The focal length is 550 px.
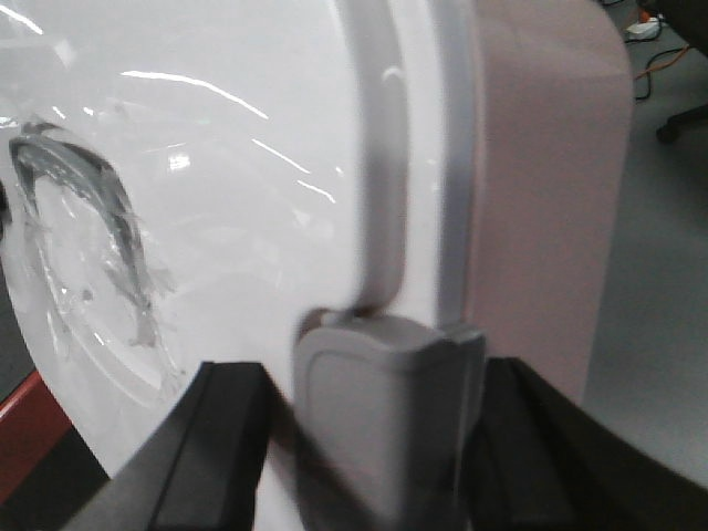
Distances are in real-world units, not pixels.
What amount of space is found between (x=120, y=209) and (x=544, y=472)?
147mm

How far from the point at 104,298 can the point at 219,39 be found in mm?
146

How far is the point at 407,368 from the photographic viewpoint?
0.277 feet

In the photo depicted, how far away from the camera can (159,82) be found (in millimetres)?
127

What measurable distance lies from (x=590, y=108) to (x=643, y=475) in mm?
79

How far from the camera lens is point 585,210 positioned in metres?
0.132

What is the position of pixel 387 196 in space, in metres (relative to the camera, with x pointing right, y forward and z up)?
(0.006, 0.097, 0.009)

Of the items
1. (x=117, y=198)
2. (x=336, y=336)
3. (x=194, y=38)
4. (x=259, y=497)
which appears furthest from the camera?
(x=117, y=198)

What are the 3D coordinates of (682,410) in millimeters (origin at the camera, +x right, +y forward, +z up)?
(585, 980, -291)

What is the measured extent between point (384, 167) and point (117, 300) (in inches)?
5.89

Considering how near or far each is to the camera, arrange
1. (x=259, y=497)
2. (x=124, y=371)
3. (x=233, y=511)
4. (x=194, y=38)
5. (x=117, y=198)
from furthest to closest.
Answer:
(x=124, y=371) > (x=117, y=198) > (x=259, y=497) > (x=194, y=38) > (x=233, y=511)

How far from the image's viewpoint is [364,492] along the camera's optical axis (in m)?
0.100

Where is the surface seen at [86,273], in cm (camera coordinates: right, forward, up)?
(-11.3, 23.3, -1.1)

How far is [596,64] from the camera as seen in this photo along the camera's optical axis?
125 millimetres

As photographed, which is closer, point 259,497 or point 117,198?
point 259,497

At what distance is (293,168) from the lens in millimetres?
100

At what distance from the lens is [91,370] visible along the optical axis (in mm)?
292

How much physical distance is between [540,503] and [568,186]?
0.071 metres

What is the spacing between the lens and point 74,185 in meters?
0.195

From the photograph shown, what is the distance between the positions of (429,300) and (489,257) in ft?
0.051

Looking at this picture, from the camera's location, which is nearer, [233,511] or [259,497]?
[233,511]

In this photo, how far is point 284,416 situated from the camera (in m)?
0.112

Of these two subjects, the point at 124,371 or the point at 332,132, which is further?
the point at 124,371
